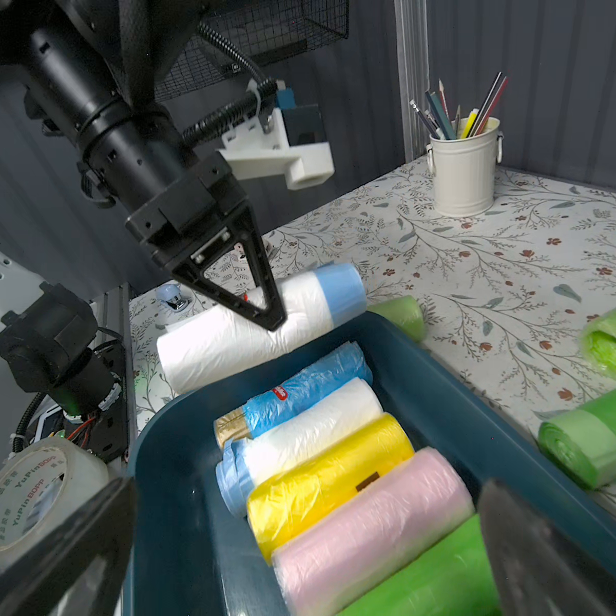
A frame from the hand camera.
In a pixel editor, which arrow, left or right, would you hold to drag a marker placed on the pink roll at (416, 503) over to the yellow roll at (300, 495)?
left

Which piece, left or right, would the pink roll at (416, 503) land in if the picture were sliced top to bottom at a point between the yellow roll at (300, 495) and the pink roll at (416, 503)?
right

